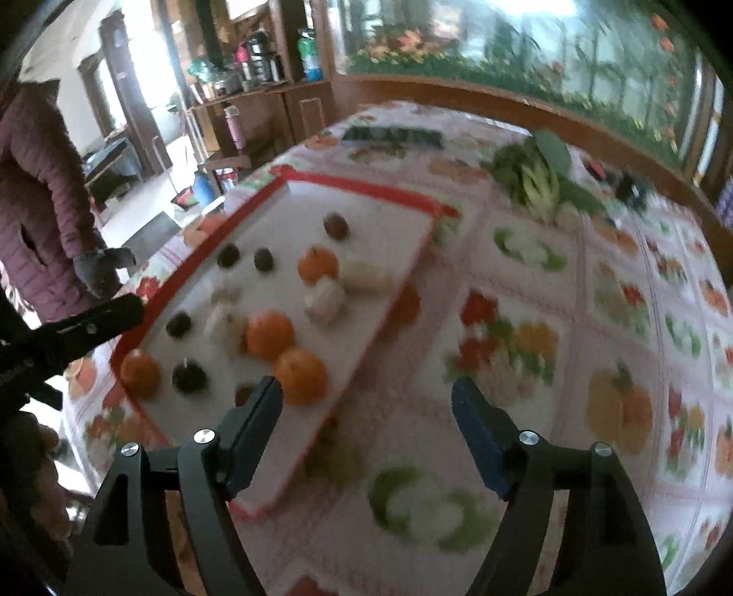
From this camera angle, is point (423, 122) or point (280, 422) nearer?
point (280, 422)

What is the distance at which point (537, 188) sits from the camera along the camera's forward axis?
26.1cm

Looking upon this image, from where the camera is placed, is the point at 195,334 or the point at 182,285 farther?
the point at 182,285

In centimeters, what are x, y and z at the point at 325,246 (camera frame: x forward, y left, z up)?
(26.2, 3.6, 5.7)

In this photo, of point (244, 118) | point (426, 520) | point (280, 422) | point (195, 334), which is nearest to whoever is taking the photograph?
point (426, 520)

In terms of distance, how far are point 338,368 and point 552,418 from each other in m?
0.16

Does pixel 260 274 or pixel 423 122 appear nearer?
pixel 260 274

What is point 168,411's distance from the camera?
6.89 inches

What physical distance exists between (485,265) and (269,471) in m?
0.24

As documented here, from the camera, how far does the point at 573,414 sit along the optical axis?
152mm

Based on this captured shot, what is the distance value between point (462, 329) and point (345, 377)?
93mm

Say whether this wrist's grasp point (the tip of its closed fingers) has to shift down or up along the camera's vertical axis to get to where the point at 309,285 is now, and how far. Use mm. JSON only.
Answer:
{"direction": "up", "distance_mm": 54}

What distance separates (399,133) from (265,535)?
20.93 inches

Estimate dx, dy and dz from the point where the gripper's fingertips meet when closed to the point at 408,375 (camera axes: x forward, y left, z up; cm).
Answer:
(5.8, -2.9, -1.1)

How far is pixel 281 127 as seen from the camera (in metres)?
1.22

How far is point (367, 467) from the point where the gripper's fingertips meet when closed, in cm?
6.7

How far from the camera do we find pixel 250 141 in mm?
1253

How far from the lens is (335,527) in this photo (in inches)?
5.15

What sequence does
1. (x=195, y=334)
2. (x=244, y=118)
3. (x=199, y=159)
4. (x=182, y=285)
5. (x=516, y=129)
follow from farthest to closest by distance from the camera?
(x=199, y=159) > (x=244, y=118) > (x=516, y=129) > (x=182, y=285) > (x=195, y=334)

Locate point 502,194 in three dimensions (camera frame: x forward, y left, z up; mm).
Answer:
(301, -173, 139)

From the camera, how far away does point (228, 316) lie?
18.2cm

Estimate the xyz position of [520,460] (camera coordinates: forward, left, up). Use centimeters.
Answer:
(6.3, -4.5, -4.5)

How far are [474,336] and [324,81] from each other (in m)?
1.43

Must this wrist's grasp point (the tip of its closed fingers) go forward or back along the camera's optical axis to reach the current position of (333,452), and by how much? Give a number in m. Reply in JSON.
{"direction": "forward", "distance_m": 0.031}

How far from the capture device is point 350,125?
453mm

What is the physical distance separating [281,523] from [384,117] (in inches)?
24.68

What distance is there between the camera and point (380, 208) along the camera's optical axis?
28.9 centimetres
